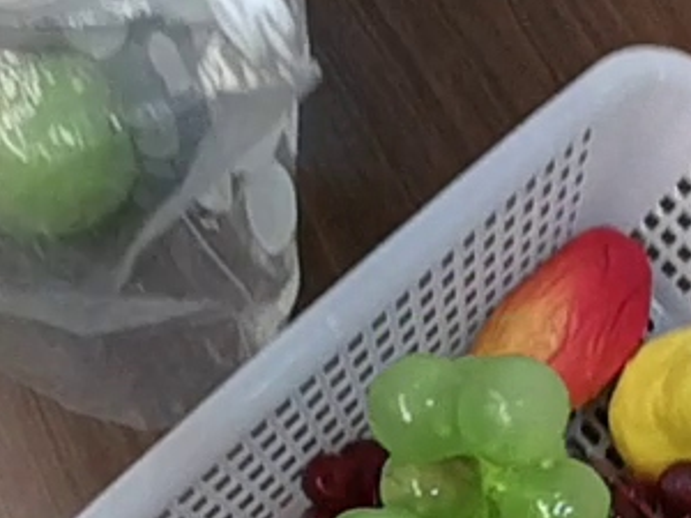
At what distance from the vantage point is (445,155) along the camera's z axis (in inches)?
14.58

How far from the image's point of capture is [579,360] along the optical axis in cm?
28.6

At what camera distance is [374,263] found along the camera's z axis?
0.240m

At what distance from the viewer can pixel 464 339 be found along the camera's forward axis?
1.035 feet

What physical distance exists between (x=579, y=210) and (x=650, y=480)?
11.5cm

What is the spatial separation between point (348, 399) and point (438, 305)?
0.152 feet

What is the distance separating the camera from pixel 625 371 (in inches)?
11.66

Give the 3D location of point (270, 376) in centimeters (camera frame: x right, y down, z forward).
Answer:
(-2.2, 3.4, 22.7)

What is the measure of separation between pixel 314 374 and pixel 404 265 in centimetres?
4.3

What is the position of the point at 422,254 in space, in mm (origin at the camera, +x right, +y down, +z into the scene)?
(24, -1, 241)

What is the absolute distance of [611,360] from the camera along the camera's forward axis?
0.292 meters

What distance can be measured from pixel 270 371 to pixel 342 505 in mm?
75

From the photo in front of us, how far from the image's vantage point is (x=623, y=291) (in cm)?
29.6

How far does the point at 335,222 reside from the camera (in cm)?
35.8

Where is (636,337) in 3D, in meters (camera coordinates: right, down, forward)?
(0.117, 0.032, 0.299)

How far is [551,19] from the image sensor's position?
399mm
